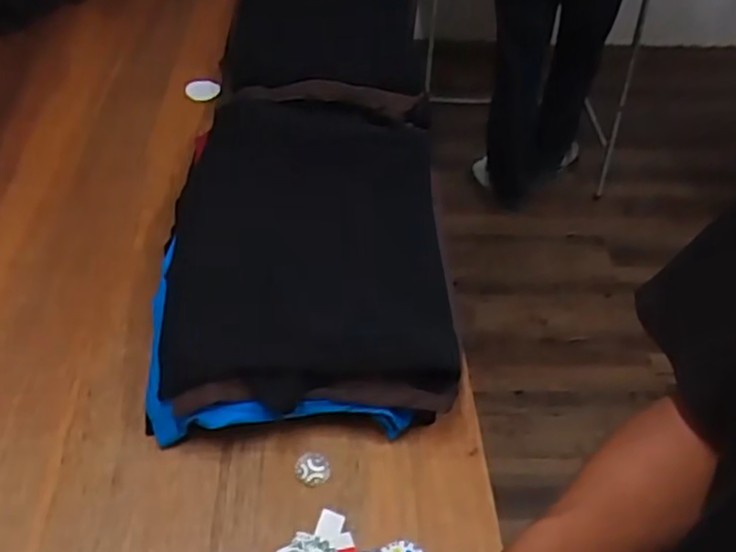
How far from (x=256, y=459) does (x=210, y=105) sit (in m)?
0.661

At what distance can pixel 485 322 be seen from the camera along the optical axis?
1946 mm

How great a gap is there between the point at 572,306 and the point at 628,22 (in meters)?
1.064

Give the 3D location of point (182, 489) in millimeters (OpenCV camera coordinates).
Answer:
(-198, 228, 755)

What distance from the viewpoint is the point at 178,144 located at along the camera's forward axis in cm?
111.4

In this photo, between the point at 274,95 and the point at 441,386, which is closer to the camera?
the point at 441,386

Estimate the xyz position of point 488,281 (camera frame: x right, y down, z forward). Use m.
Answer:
(0.345, 0.017, 2.044)

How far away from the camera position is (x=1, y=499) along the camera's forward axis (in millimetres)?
741

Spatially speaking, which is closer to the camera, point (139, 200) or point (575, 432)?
point (139, 200)

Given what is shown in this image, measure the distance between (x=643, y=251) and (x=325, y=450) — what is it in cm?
176.5

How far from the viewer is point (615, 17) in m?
2.280

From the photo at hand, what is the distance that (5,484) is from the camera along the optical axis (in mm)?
753

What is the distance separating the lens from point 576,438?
174.9 cm

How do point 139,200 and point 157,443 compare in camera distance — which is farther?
point 139,200

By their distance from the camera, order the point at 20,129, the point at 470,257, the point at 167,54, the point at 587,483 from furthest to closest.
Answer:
1. the point at 470,257
2. the point at 167,54
3. the point at 20,129
4. the point at 587,483

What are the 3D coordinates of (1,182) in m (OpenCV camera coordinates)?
(-0.529, -0.135, 1.012)

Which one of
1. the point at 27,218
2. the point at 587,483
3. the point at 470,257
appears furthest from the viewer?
the point at 470,257

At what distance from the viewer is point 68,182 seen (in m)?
1.010

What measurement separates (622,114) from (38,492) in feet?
7.625

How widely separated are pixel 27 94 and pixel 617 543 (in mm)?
1145

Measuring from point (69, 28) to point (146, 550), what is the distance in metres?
0.980

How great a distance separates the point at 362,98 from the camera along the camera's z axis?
46.26 inches

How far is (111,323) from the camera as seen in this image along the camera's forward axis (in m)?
0.901
